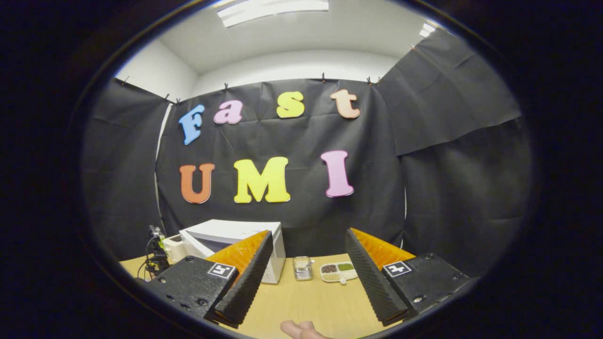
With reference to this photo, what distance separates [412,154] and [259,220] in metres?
1.062

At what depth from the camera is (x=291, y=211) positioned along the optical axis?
34.31 inches

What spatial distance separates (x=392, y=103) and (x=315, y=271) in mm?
1270

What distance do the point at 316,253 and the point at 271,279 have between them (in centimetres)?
47.2

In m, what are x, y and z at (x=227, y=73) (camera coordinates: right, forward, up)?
(-0.786, 1.124, 1.191)

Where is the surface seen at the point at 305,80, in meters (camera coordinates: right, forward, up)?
(0.023, 1.003, 0.830)

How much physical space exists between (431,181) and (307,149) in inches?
31.01

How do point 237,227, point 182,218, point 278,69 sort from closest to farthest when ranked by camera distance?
point 237,227, point 182,218, point 278,69

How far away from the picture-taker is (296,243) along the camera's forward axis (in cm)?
84.2

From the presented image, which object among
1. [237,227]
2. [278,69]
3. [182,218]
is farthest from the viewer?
[278,69]

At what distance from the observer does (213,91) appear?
98.0 centimetres

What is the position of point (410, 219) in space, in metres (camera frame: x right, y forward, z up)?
(0.723, 0.775, -0.357)

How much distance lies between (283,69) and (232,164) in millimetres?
1015

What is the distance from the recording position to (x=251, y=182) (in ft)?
2.930

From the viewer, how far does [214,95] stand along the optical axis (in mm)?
951

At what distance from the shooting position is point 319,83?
3.323 ft

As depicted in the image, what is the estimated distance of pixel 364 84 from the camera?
39.77 inches

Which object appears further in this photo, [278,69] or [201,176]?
[278,69]

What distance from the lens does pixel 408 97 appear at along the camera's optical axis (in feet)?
2.168

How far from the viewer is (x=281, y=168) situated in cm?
91.4

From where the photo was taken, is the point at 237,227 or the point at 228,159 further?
the point at 228,159

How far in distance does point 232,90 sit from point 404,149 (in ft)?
4.525
